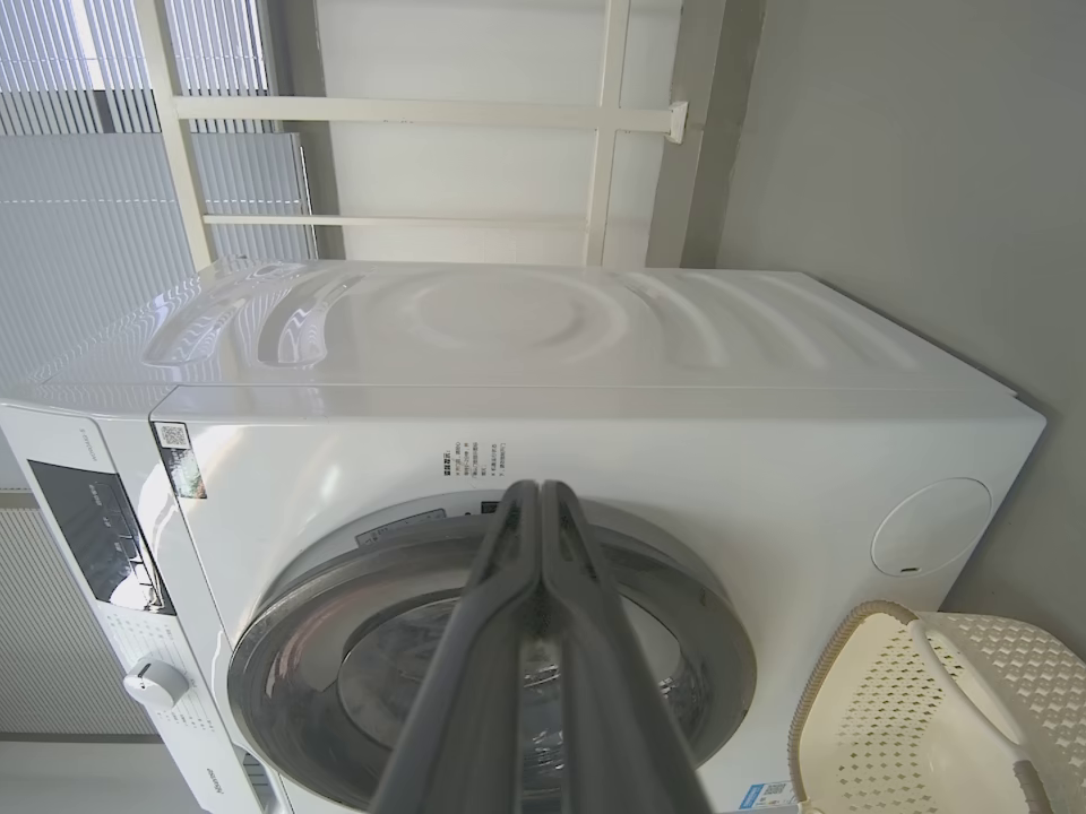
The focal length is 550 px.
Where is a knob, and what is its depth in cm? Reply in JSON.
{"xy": [154, 682], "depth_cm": 46.2}
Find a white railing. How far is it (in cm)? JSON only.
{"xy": [606, 117], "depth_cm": 100.7}
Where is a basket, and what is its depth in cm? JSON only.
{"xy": [933, 730], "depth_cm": 50.5}
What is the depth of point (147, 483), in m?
0.383
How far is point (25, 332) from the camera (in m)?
1.166
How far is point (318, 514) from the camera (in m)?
0.409
